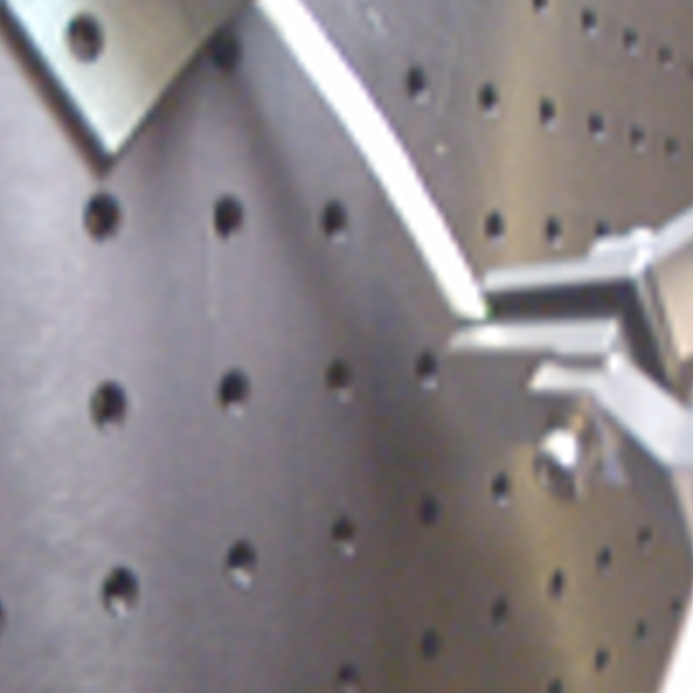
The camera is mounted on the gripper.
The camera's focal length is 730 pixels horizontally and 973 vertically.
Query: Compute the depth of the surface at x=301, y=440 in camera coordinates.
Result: 147 mm
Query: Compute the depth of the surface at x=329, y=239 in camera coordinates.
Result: 151 mm
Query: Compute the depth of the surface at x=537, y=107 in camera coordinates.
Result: 193 mm
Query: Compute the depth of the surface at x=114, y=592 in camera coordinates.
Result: 131 mm
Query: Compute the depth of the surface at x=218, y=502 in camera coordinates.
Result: 135 mm
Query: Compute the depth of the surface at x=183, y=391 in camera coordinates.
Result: 131 mm
